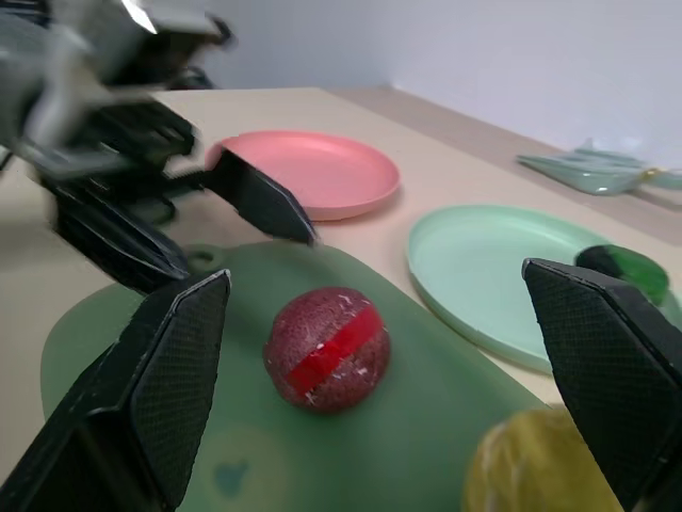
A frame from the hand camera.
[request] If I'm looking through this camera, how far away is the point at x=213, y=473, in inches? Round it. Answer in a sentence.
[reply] The camera is separated from the point at x=213, y=473 by 7 inches.
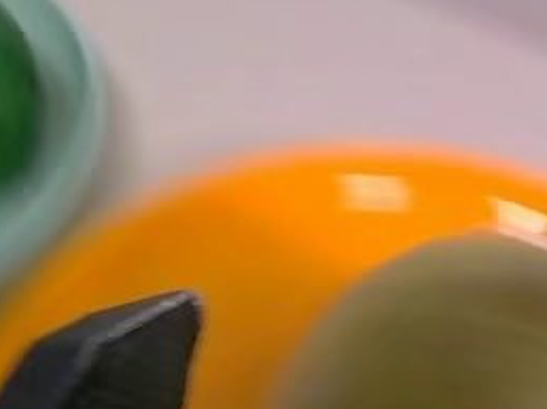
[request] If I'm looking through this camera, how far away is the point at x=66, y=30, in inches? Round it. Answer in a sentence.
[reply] The camera is separated from the point at x=66, y=30 by 10 inches.
